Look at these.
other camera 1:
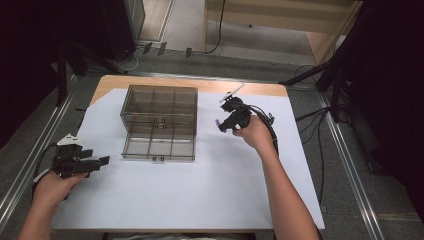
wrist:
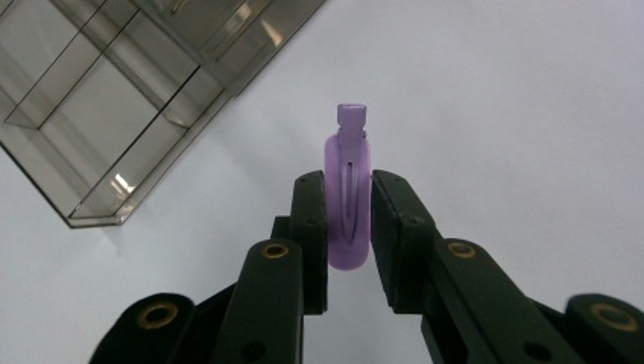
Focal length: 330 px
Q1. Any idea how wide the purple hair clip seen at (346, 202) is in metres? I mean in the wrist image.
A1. 0.013 meters

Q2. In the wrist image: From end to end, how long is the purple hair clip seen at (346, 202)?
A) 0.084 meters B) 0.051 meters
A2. B) 0.051 meters

